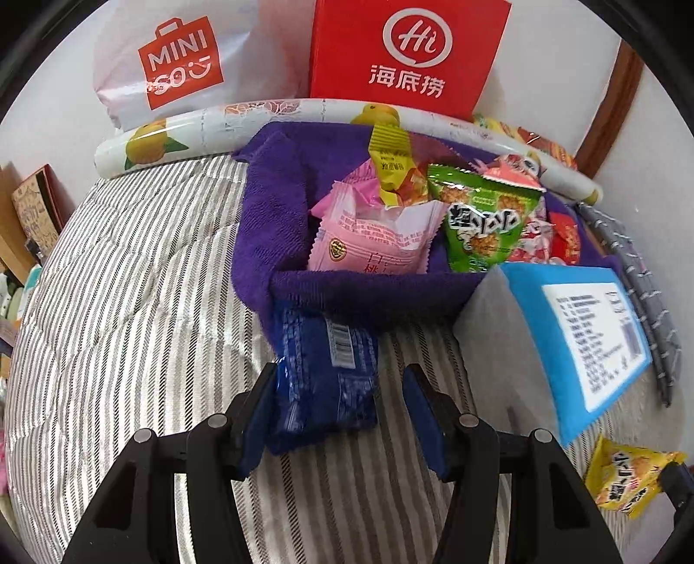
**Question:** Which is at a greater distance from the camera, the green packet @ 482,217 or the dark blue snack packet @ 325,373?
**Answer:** The green packet.

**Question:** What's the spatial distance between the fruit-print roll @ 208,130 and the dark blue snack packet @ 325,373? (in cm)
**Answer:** 25.5cm.

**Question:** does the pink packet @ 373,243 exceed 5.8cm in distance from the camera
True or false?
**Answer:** True.

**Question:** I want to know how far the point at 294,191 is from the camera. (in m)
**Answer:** 0.157m.

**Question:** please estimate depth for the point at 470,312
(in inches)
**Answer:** 5.0in.

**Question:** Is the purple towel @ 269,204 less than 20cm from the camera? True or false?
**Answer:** True.

